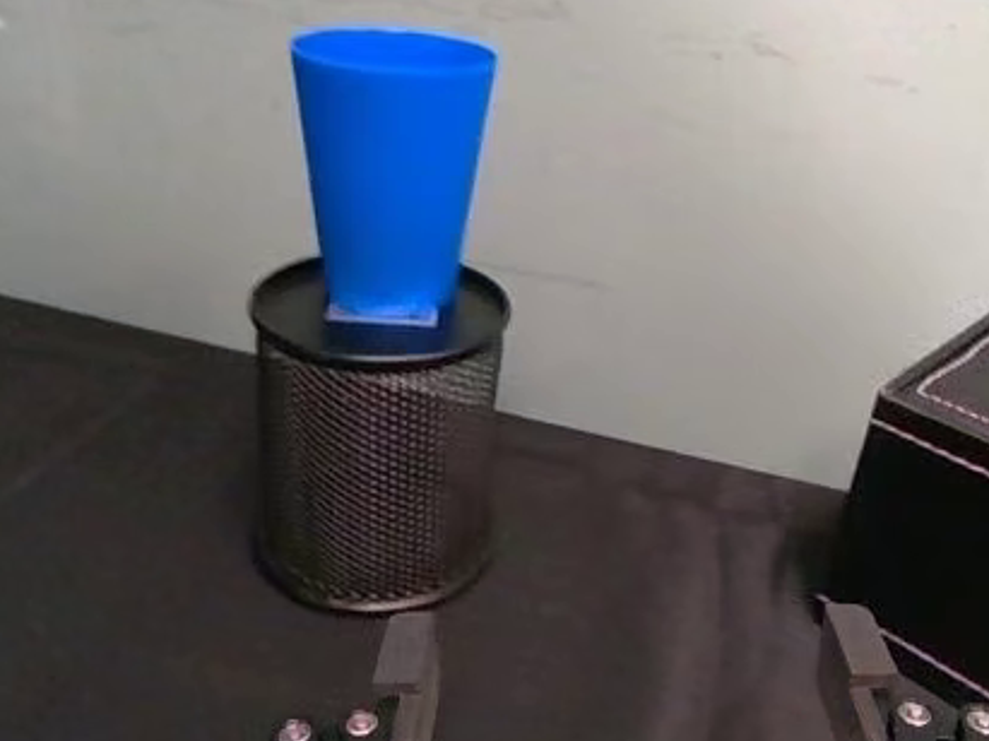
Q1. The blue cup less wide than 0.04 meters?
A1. no

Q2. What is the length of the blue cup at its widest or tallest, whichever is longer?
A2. about 0.10 meters

